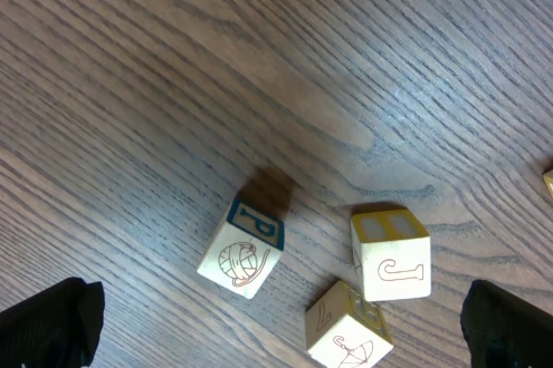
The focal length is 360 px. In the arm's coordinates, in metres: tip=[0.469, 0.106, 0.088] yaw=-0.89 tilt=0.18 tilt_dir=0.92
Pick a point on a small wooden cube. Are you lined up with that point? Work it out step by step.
Small wooden cube: at (246, 248)
Going straight down, the gripper lands at: (274, 187)
Gap right in the picture ≈ -0.011 m
Gap up in the picture ≈ -0.018 m
Picture right, in the arm's axes = (cos(yaw), sin(yaw)) = (cos(-0.89), sin(-0.89)) = (0.629, -0.777)
Picture up, in the arm's axes = (-sin(yaw), cos(yaw)) = (0.777, 0.629)
Move = gap right × picture right + gap up × picture up = -0.011 × (0.629, -0.777) + (-0.018) × (0.777, 0.629) = (-0.021, -0.003) m
Goal = tip + move = (0.469, 0.106) + (-0.021, -0.003) = (0.448, 0.103) m
Distance to move = √((-0.021)² + (-0.003)²) = 0.021 m
Lined up (within 0.02 m)? 0.021 ≥ 0.02, so no
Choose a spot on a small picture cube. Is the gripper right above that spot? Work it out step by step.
Small picture cube: at (390, 234)
Going straight down, the gripper lands at: (274, 187)
Gap right in the picture ≈ 0.052 m
Gap up in the picture ≈ -0.012 m
Picture right, in the arm's axes = (cos(yaw), sin(yaw)) = (cos(-0.89), sin(-0.89)) = (0.629, -0.777)
Picture up, in the arm's axes = (-sin(yaw), cos(yaw)) = (0.777, 0.629)
Move = gap right × picture right + gap up × picture up = 0.052 × (0.629, -0.777) + (-0.012) × (0.777, 0.629) = (0.023, -0.048) m
Goal = tip + move = (0.469, 0.106) + (0.023, -0.048) = (0.492, 0.058) m
Distance to move = √(0.023² + (-0.048)²) = 0.053 m
Lined up (within 0.02 m)? 0.053 ≥ 0.02, so no
